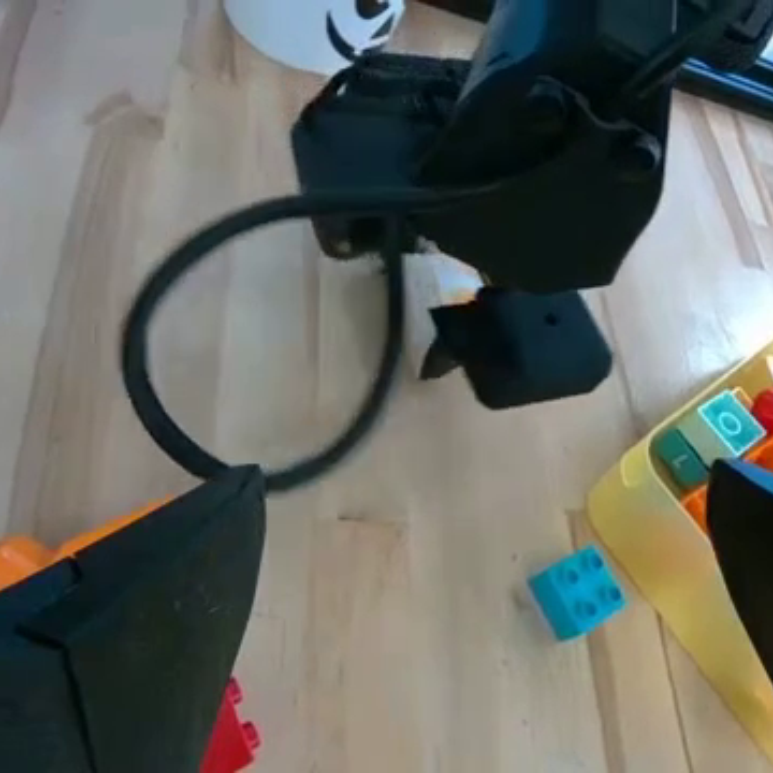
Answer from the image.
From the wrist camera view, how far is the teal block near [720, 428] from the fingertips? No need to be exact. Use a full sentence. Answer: Right now, the teal block near [720, 428] is 30 centimeters from the gripper tips.
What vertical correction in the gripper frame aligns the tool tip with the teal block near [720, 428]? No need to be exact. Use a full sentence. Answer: The gripper's vertical error to the teal block near [720, 428], expressed in its own frame, is 10 centimeters down.
